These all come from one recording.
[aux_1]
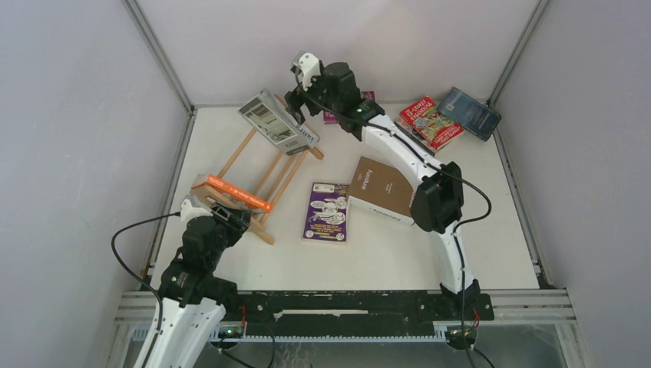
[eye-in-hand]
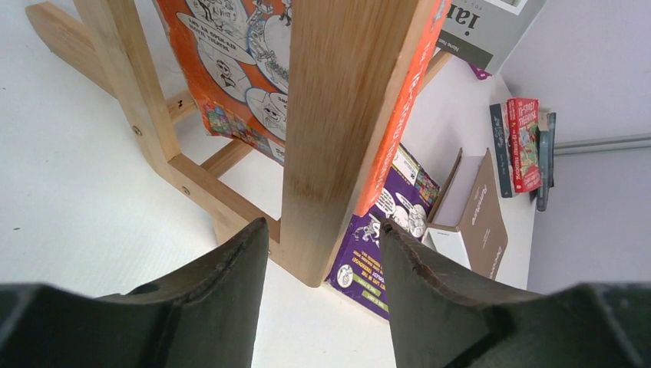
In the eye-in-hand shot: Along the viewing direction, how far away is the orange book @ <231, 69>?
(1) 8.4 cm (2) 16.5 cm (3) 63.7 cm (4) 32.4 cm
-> (2) 16.5 cm
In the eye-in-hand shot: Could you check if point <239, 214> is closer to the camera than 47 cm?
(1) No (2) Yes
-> (2) Yes
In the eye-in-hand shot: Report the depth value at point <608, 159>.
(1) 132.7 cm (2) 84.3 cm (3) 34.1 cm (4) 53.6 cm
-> (2) 84.3 cm
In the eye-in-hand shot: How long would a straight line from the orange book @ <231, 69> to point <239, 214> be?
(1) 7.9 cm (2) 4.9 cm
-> (1) 7.9 cm
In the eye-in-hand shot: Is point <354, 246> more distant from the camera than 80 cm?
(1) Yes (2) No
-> (2) No
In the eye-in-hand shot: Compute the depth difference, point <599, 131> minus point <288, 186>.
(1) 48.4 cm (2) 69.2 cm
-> (2) 69.2 cm
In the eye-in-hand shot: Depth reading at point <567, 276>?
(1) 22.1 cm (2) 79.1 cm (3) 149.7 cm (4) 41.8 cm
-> (2) 79.1 cm
